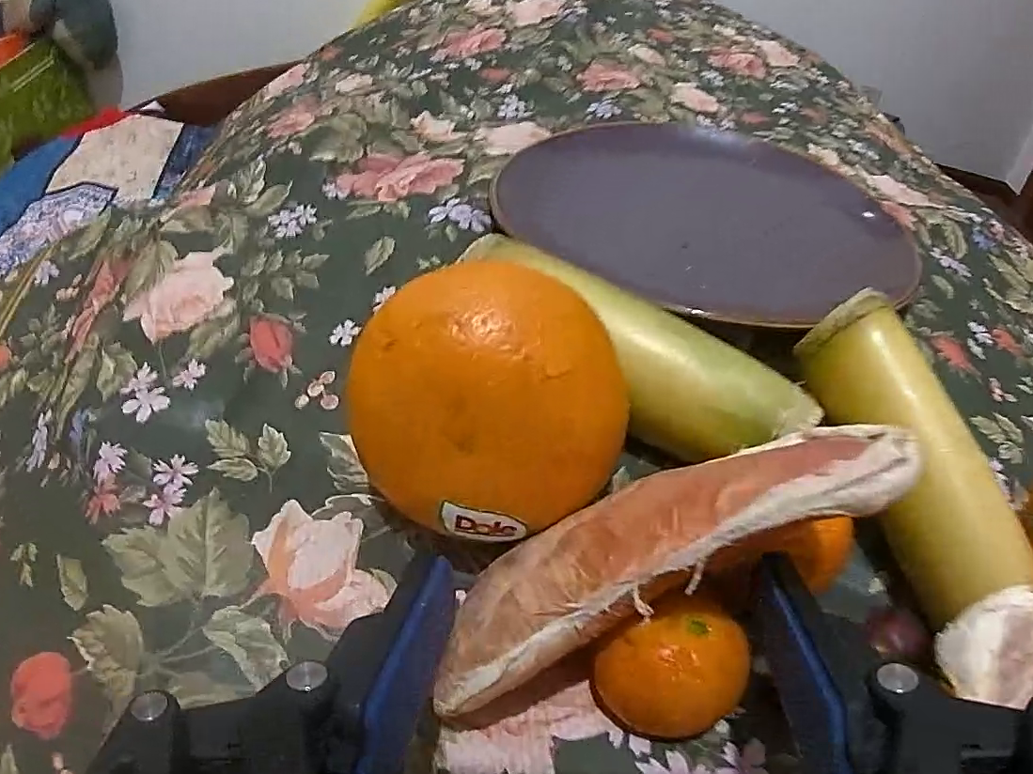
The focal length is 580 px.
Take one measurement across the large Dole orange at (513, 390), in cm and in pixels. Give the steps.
Actual span ≈ 6.3 cm
Opposite edges: (357, 451), (614, 352)
Span in pixels = sqrt((614 - 357)^2 + (451 - 352)^2) = 275 px
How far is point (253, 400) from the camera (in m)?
0.151
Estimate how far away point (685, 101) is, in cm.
39.1
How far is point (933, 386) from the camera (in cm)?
14.6
